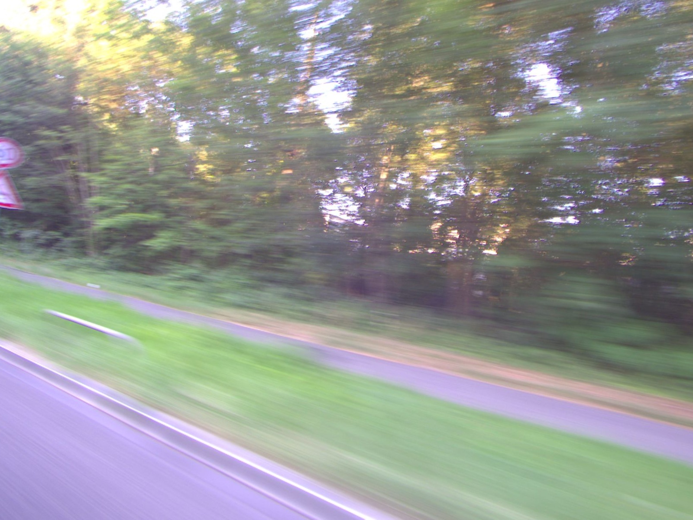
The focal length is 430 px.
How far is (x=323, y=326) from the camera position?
1038 centimetres

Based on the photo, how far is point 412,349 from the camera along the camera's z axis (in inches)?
338

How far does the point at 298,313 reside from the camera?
10836 mm

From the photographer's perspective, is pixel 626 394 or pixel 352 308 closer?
pixel 626 394

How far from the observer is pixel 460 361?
7.98 metres

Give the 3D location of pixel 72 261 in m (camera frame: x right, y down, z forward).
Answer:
(-11.04, 0.08, 17.48)

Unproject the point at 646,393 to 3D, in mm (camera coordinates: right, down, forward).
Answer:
(4823, 2068, 6728)

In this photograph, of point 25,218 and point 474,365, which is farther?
point 25,218

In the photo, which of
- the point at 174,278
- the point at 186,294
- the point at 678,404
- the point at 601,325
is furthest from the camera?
the point at 174,278

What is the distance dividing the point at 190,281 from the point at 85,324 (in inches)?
347

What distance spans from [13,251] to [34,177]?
3.97 meters

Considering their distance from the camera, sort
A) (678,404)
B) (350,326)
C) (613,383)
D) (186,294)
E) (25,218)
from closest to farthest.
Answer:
(678,404) → (613,383) → (350,326) → (186,294) → (25,218)

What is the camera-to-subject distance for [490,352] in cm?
872

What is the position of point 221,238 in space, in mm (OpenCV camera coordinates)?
(-4902, -829, 16992)

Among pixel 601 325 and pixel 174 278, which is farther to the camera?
pixel 174 278

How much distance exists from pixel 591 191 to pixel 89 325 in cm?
856

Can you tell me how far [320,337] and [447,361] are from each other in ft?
9.12

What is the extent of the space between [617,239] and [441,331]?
14.5 feet

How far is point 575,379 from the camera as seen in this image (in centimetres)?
726

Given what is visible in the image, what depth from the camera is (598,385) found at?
7.07 meters

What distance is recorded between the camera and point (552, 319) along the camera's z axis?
801cm

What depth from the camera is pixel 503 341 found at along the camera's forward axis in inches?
352

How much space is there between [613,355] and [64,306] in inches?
380
